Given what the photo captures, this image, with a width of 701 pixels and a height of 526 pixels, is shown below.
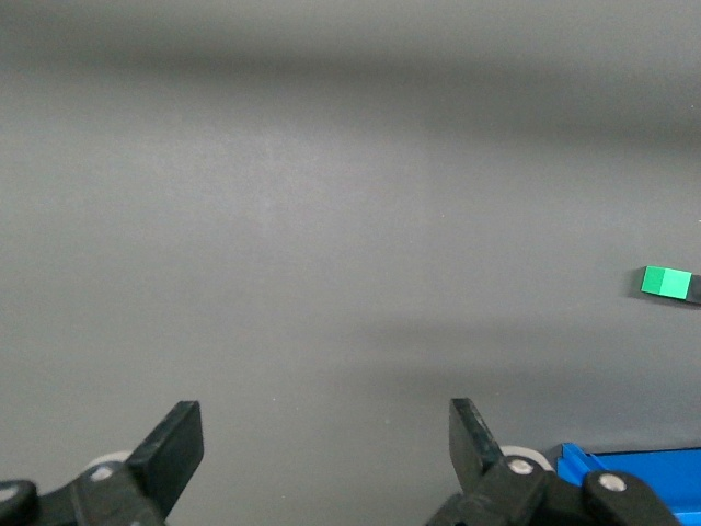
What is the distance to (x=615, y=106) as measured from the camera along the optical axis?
559mm

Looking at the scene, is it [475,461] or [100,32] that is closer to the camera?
[475,461]

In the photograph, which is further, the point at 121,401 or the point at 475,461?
the point at 121,401

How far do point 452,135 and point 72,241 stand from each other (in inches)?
20.95

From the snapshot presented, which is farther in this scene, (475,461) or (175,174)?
(175,174)

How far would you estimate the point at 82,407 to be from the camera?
0.589 meters

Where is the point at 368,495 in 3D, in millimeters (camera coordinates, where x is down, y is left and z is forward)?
(323, -21, 598)

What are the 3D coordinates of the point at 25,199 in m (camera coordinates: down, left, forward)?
(-0.091, 0.442, 0.566)

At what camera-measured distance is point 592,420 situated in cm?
59.0

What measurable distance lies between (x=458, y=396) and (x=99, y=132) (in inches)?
23.74

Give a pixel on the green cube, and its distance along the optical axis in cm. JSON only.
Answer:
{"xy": [667, 283], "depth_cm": 55.7}

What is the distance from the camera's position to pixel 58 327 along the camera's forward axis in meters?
0.580

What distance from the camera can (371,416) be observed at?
23.22 inches

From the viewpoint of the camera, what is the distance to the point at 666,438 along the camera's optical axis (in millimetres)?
591

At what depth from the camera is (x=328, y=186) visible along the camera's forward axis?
56.8 cm

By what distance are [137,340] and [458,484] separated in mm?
492

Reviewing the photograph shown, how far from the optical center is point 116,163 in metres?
0.564

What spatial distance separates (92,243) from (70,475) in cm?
33.0

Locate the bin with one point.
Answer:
(630, 466)
